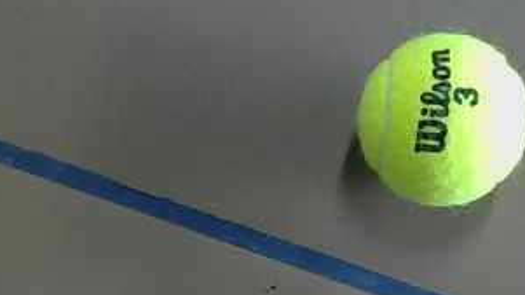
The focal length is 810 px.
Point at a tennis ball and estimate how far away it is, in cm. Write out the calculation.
Position in the image: (442, 105)
Edge pixels: (380, 175), (507, 63)
Size in the image = sqrt((507 - 380)^2 + (175 - 63)^2) = 169 px
True size ≈ 6.4 cm
Depth = focal length * true size / size in the image = 810 * 6.4 / 169 = 30.7 cm
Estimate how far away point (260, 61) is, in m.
0.359
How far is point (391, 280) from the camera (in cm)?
36.0
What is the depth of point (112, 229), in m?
0.361
